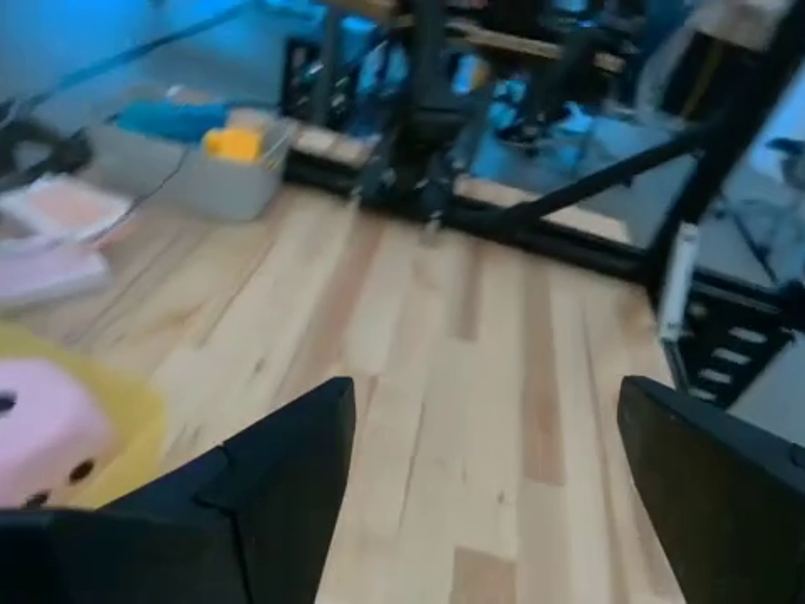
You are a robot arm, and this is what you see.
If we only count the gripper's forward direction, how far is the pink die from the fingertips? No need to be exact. Around 15 centimetres
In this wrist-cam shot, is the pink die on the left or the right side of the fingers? Left
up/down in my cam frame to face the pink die Down
